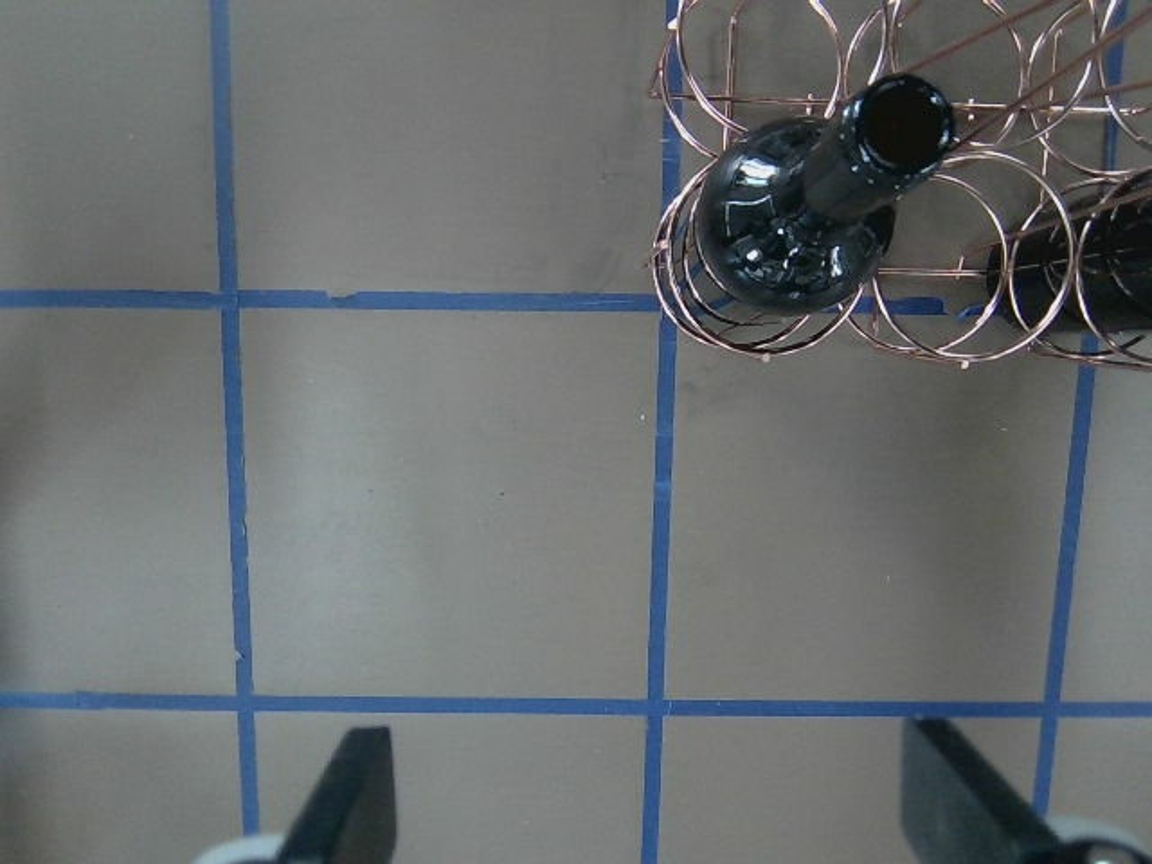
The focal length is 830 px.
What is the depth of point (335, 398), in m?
0.47
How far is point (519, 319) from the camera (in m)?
0.46
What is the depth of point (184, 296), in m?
0.46
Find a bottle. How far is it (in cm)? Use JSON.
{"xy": [794, 220], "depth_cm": 27.7}
